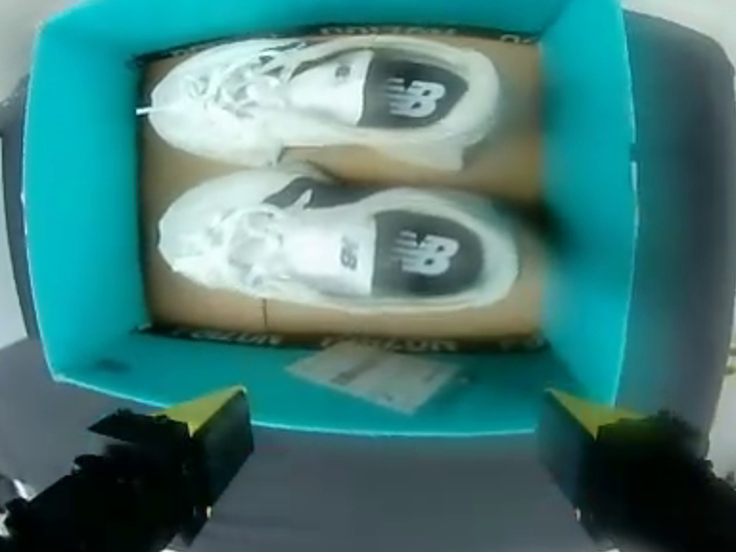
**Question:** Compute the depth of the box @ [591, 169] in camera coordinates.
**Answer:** The box @ [591, 169] sits about 22.3 cm away.

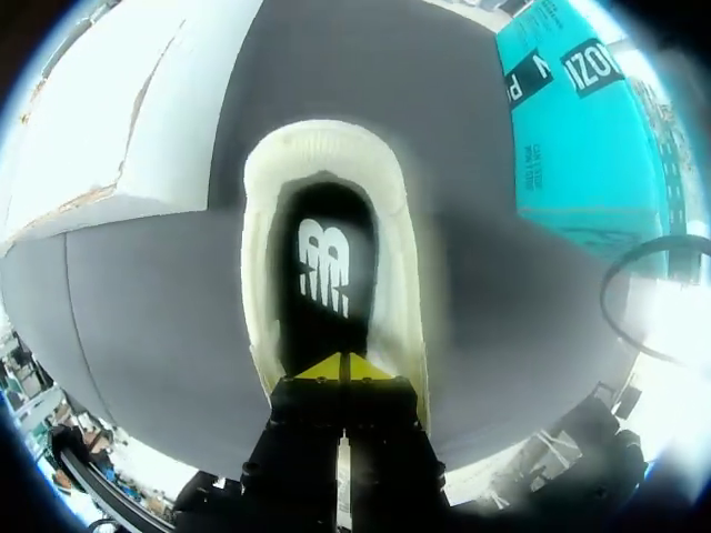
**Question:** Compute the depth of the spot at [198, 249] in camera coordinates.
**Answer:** The spot at [198, 249] sits about 16.1 cm away.

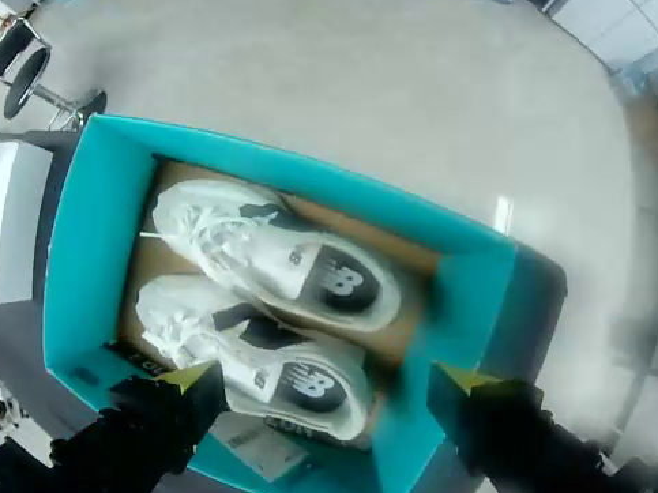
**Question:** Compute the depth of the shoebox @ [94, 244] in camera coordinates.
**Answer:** The shoebox @ [94, 244] sits about 24.9 cm away.

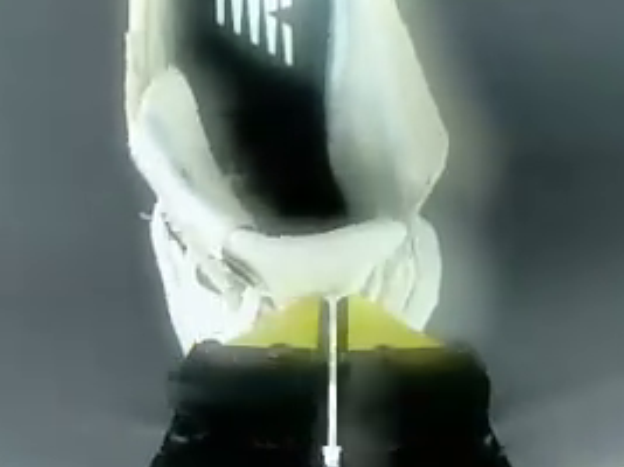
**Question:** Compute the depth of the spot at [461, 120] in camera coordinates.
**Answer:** The spot at [461, 120] sits about 22.5 cm away.

